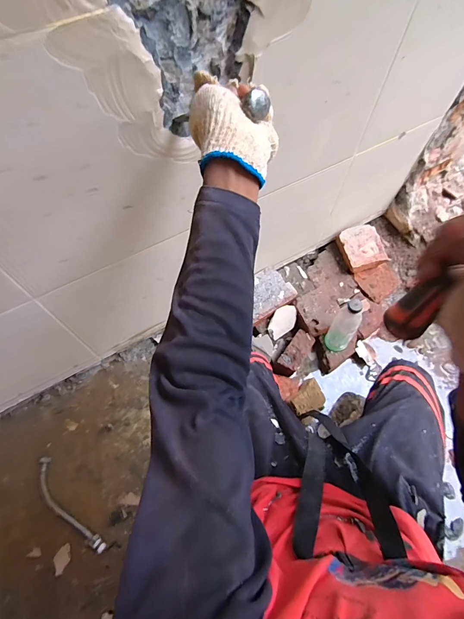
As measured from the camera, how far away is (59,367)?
757 millimetres

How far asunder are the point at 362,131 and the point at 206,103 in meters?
0.46

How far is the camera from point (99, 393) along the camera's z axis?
84.9cm

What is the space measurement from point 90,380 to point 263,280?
0.51 metres

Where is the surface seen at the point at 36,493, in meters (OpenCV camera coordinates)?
(-0.432, 0.404, 0.748)

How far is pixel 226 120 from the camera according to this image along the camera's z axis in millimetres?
301

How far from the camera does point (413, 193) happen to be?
94.4cm

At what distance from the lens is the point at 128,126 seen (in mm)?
401

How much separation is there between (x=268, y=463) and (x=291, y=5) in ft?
2.06

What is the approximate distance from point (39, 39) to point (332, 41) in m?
0.36

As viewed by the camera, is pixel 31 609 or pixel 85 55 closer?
pixel 85 55

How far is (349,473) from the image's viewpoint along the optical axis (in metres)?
0.57

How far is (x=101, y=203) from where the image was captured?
1.524ft

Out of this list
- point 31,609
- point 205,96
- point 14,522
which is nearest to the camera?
point 205,96

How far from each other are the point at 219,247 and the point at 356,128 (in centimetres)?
48.8

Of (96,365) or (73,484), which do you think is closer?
(73,484)

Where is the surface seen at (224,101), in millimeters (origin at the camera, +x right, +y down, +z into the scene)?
(-7, -185, 302)

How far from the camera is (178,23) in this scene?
352mm

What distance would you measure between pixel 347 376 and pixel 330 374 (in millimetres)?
43

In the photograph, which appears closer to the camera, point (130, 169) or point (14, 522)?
point (130, 169)

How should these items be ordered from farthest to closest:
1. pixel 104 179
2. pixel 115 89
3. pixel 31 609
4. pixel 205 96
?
pixel 31 609 → pixel 104 179 → pixel 115 89 → pixel 205 96

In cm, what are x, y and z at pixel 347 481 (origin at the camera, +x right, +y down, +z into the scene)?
(19.0, 28.2, 55.8)

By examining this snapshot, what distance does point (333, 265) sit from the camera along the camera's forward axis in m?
0.96
